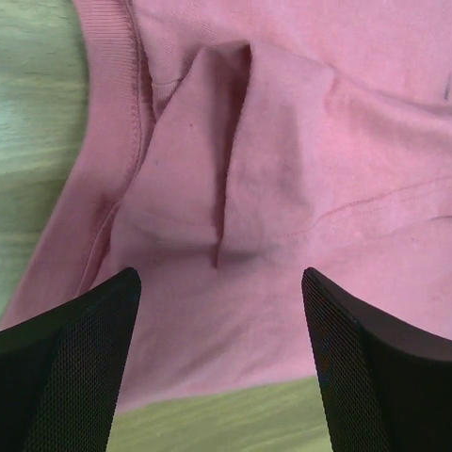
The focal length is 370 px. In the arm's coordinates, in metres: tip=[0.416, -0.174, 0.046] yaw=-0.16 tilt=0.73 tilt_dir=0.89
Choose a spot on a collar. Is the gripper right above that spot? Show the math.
Collar: pixel (114, 85)
Where the gripper would land: (202, 255)
Error right in the picture ~ -0.033 m
Error up in the picture ~ 0.072 m
Picture right, in the arm's axes = (cos(yaw), sin(yaw)) = (cos(-0.16), sin(-0.16)) = (0.987, -0.159)
Picture up, in the arm's axes = (-sin(yaw), cos(yaw)) = (0.159, 0.987)
Move = error right * picture right + error up * picture up = -0.033 * (0.987, -0.159) + 0.072 * (0.159, 0.987) = (-0.021, 0.076) m
Target = tip + move = (0.416, -0.174) + (-0.021, 0.076) = (0.395, -0.098) m
Length of the move = sqrt((-0.021)**2 + 0.076**2) = 0.079 m
Lined up (within 0.02 m)? 0.079 >= 0.02, so no
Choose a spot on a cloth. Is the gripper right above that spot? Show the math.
Cloth: pixel (325, 160)
Where the gripper would land: (202, 255)
Error right in the picture ~ 0.061 m
Error up in the picture ~ 0.040 m
Picture right, in the arm's axes = (cos(yaw), sin(yaw)) = (cos(-0.16), sin(-0.16)) = (0.987, -0.159)
Picture up, in the arm's axes = (-sin(yaw), cos(yaw)) = (0.159, 0.987)
Move = error right * picture right + error up * picture up = 0.061 * (0.987, -0.159) + 0.040 * (0.159, 0.987) = (0.067, 0.030) m
Target = tip + move = (0.416, -0.174) + (0.067, 0.030) = (0.483, -0.144) m
Length of the move = sqrt(0.067**2 + 0.030**2) = 0.073 m
Lined up (within 0.02 m)? 0.073 >= 0.02, so no
